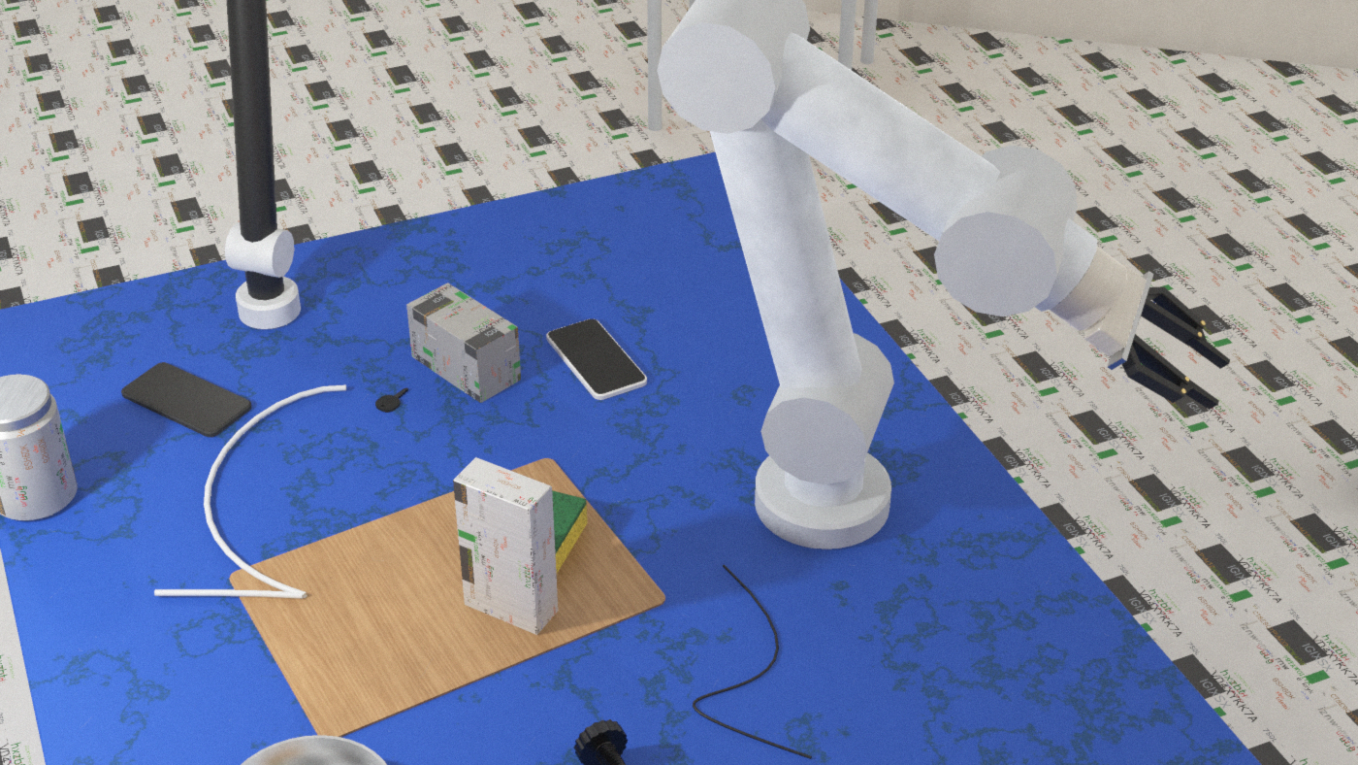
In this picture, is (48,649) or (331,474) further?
(331,474)

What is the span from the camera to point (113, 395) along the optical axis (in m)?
2.146

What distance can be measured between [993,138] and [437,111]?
1.141 m

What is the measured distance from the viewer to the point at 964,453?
6.792 feet

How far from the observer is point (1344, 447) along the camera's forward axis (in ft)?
9.943

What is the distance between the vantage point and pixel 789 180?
173.8 centimetres

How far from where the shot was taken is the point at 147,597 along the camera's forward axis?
1888mm

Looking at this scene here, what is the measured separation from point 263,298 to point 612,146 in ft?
5.310

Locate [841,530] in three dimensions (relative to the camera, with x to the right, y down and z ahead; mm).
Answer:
(167, 152, 1929)

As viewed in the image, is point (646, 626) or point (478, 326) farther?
point (478, 326)

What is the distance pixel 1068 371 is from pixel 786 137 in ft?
5.251

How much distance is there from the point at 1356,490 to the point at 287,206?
1.989 m

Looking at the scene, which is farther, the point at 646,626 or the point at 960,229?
the point at 646,626

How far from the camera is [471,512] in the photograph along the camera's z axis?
5.867ft

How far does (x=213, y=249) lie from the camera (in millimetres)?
3469

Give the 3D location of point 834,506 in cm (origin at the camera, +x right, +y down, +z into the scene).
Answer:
(16.2, 12.9, 194.8)

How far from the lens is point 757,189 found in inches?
68.41
